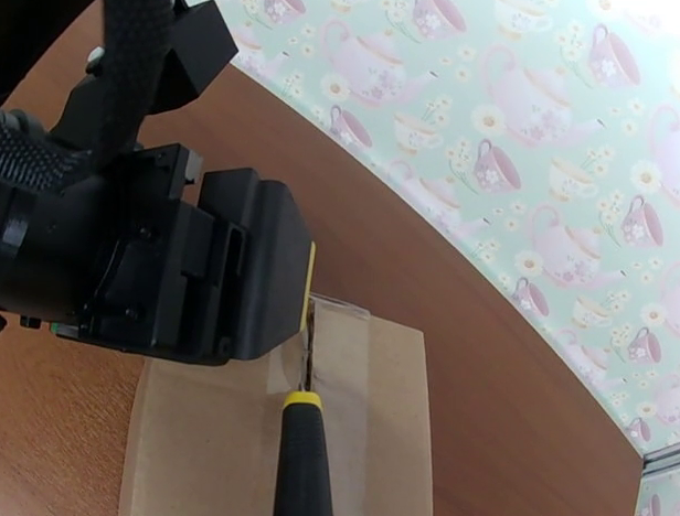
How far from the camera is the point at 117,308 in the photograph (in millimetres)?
121

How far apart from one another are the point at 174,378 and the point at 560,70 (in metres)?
0.449

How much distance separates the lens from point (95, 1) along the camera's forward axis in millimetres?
505

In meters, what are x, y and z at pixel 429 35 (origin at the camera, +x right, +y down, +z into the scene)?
(0.099, -0.243, 0.454)

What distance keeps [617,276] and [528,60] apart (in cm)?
28.0

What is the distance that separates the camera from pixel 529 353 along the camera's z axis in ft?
1.745

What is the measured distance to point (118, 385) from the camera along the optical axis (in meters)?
0.301

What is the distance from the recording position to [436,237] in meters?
0.545

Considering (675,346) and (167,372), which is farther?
(675,346)

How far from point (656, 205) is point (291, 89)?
0.468 metres

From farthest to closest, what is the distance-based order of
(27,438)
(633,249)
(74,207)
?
(633,249), (27,438), (74,207)

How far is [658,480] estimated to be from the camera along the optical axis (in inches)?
22.35

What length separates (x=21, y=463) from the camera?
0.237 m

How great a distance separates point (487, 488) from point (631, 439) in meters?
0.412

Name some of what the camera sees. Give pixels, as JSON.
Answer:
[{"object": "express box", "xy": [208, 434]}, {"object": "cutter", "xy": [300, 466]}]

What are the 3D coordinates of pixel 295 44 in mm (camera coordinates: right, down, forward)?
(-52, -269, 533)

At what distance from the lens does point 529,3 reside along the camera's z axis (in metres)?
0.379
